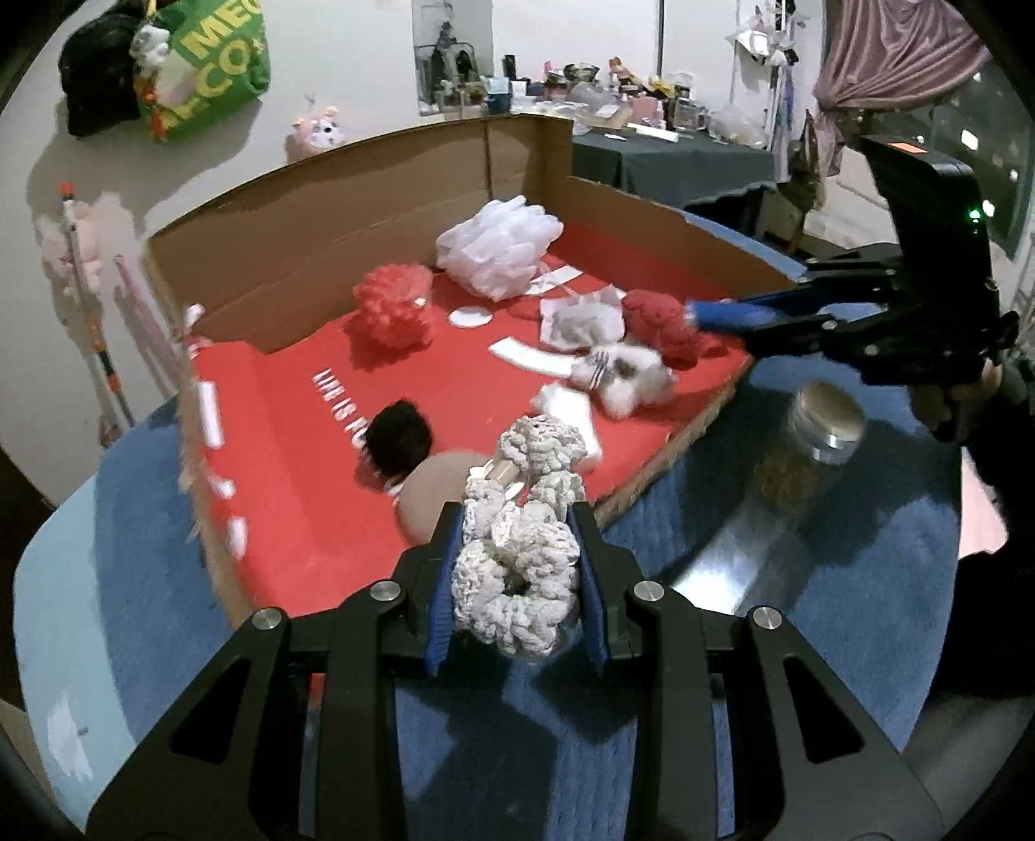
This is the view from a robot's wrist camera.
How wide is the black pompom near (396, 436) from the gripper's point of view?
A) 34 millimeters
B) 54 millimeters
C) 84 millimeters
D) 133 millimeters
A) 34 millimeters
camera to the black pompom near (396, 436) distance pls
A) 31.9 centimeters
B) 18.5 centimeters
B) 18.5 centimeters
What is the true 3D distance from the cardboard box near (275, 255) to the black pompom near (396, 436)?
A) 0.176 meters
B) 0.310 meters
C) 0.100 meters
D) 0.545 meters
A) 0.176 meters
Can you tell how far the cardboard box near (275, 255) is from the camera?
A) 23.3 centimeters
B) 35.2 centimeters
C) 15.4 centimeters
A) 23.3 centimeters
